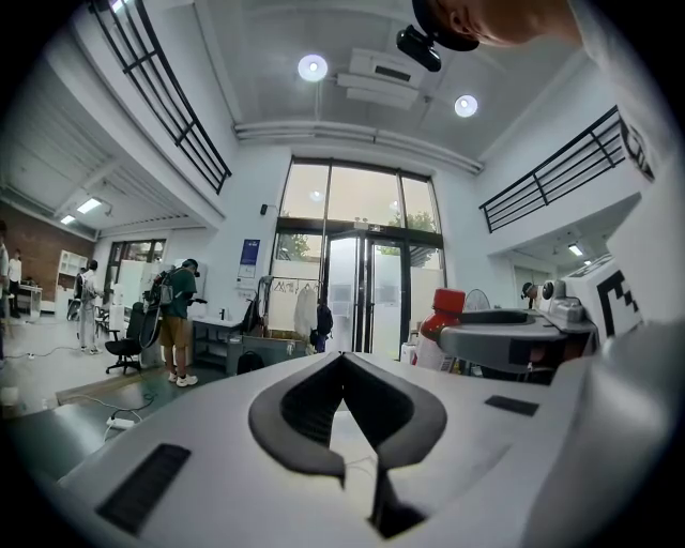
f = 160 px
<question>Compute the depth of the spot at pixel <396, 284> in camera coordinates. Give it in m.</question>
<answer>3.02 m</answer>
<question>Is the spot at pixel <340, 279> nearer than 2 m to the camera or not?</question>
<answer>No</answer>
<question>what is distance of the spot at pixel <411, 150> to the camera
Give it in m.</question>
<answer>3.12 m</answer>
